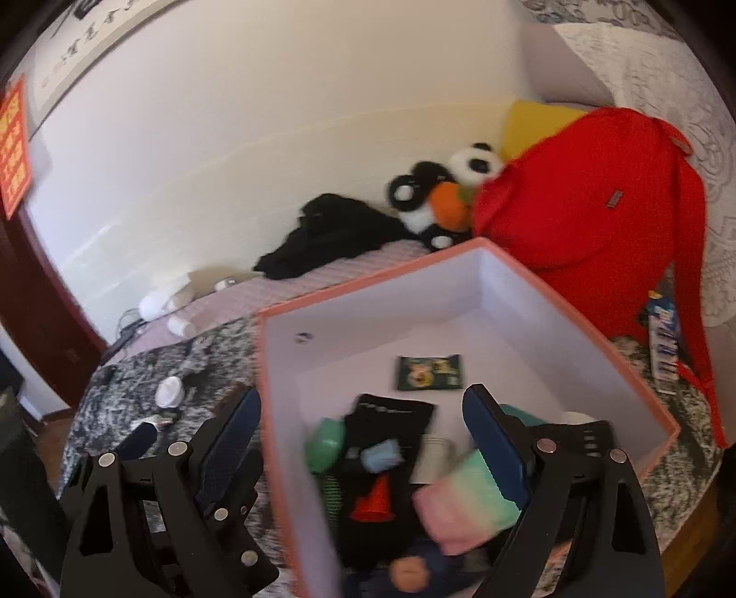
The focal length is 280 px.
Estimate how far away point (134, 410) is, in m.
0.42
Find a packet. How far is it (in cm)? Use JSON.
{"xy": [429, 373], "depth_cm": 36.6}
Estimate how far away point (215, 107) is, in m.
0.48
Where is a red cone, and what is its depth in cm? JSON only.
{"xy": [375, 499], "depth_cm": 22.0}
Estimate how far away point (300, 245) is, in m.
0.67
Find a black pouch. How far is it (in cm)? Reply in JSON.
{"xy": [391, 423], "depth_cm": 30.8}
